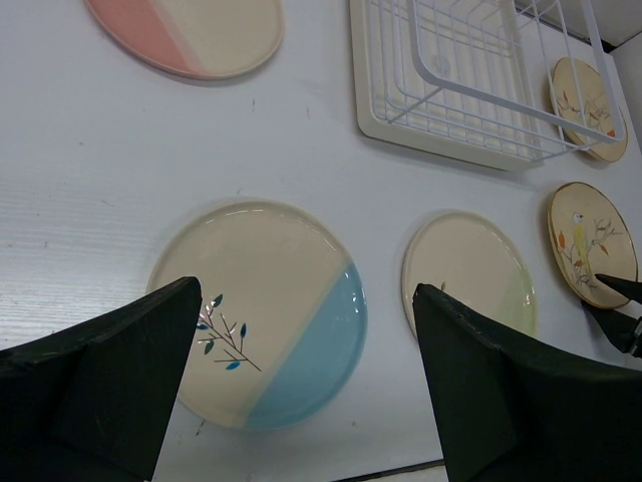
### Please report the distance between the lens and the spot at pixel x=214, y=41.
Around 16.1 in

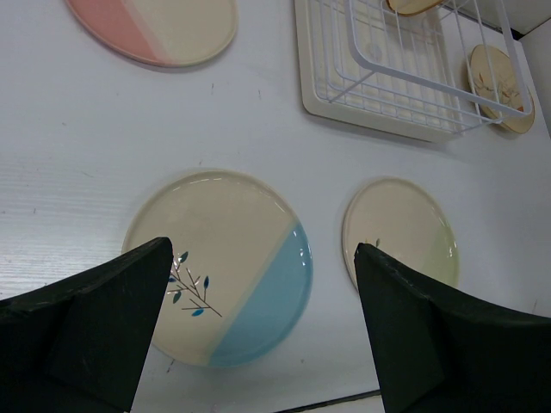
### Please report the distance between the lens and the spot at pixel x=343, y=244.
Around 17.1 in

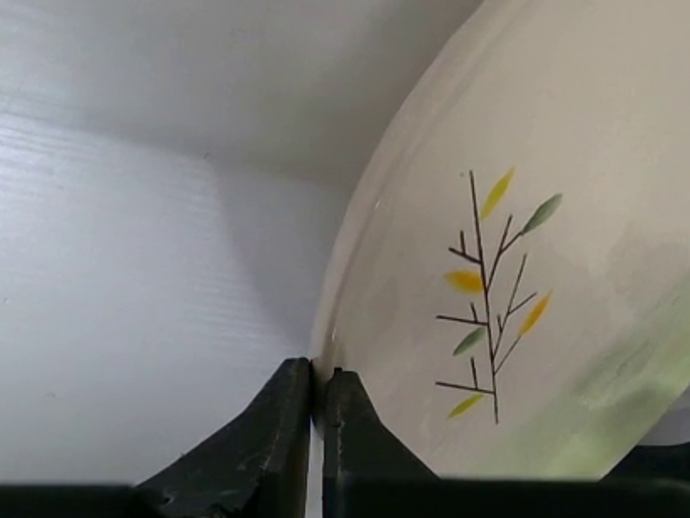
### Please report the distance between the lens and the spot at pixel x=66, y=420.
Around 8.3 in

